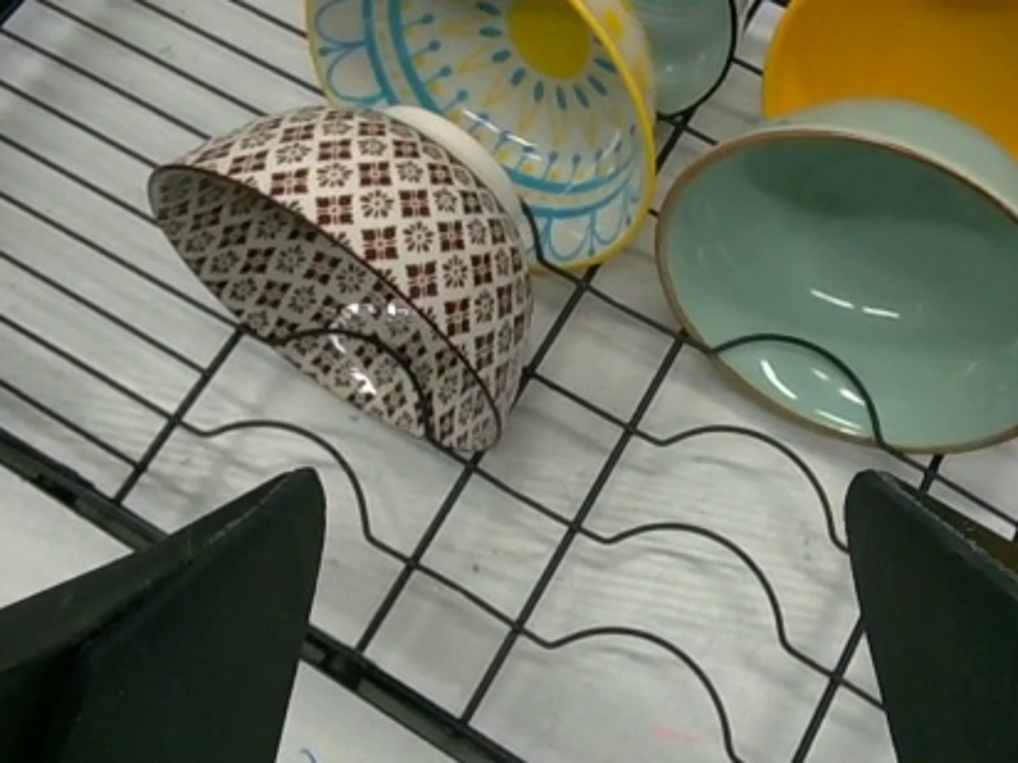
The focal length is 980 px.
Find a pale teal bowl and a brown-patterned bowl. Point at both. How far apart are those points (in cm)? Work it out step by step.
Pale teal bowl: at (873, 233), depth ≈ 29.0 cm
Brown-patterned bowl: at (334, 225), depth ≈ 21.9 cm
Difference in the image plane ≈ 14.2 cm
Depth difference = 29.0 − 21.9 = 7.1 cm
Straight-line distance = √(difference in the image plane² + depth difference²) = √(14.2² + 7.1²) = 15.9 cm
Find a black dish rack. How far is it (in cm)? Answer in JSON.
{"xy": [82, 6], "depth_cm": 38.1}
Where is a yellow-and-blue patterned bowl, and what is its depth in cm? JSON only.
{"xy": [470, 16], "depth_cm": 32.0}
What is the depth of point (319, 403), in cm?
33.1
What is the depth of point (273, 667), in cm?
12.6
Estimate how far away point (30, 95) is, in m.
0.365
